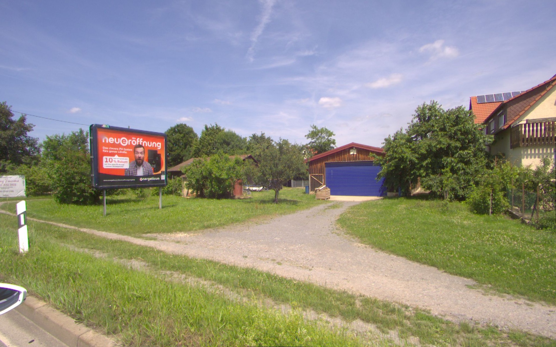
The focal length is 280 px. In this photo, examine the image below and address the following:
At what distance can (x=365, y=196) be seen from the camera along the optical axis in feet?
88.8

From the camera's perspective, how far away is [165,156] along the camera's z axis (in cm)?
1583

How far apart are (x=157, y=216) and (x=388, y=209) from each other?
448 inches

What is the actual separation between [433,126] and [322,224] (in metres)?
14.3

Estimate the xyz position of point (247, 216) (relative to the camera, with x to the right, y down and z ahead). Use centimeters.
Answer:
(-150, 176, 1391)

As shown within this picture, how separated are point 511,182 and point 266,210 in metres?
11.7

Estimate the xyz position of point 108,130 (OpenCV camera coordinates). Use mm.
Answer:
(-7876, -2135, 13182)

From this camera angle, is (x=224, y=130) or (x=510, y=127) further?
(x=224, y=130)

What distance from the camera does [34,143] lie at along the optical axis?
93.6ft

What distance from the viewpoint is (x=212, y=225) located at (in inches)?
453

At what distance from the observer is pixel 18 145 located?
92.5ft

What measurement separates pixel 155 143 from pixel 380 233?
1221 cm

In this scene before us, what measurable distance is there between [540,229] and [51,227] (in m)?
16.6

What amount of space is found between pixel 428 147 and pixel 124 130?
18.4 m

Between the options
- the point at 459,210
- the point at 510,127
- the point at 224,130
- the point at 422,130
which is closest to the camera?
the point at 459,210

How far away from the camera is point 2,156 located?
90.0 ft

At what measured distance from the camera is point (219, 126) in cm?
5594

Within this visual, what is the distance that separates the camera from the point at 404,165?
65.6 feet

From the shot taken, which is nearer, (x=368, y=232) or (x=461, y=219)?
(x=368, y=232)

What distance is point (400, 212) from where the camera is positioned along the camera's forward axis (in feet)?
45.5

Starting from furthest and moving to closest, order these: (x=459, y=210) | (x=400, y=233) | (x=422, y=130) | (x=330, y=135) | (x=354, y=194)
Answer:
(x=330, y=135) > (x=354, y=194) > (x=422, y=130) > (x=459, y=210) > (x=400, y=233)

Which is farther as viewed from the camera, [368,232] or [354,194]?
[354,194]

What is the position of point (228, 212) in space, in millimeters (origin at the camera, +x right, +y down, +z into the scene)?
(-2528, 1620, 14369)
